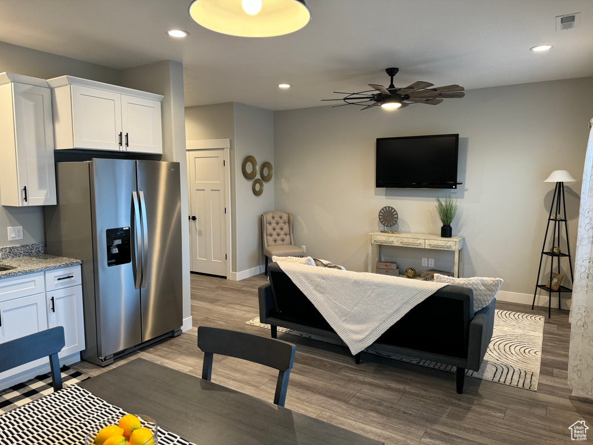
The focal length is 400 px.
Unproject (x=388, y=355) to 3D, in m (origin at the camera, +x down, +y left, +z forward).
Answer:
(1.20, -0.84, 3.62)

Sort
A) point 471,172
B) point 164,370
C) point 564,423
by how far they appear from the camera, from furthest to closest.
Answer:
point 471,172
point 564,423
point 164,370

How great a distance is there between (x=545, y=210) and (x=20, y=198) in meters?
5.58

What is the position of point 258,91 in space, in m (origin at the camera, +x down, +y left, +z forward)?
(-1.73, 0.51, 5.29)

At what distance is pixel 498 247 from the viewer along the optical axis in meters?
5.22

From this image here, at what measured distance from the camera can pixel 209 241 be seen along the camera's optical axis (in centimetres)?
650

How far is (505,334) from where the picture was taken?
13.3ft

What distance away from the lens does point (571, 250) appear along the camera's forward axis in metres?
4.78

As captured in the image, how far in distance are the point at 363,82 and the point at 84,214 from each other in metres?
3.42

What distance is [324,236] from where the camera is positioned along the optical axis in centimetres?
659

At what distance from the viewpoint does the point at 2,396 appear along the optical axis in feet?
9.55

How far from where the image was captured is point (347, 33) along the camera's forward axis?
125 inches

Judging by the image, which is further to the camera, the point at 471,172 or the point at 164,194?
the point at 471,172

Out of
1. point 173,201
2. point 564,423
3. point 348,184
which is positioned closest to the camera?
point 564,423

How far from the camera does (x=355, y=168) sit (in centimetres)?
623

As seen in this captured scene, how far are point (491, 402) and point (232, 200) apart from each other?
4417mm

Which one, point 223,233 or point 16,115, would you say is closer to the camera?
point 16,115

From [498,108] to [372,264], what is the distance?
2657 mm

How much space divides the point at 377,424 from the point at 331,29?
2.84m

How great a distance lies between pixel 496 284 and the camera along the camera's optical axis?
2.88 m

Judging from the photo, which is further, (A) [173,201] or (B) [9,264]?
(A) [173,201]

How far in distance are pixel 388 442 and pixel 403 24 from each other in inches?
113

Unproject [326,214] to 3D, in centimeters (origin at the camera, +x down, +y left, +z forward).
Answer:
(-13, -50, 655)
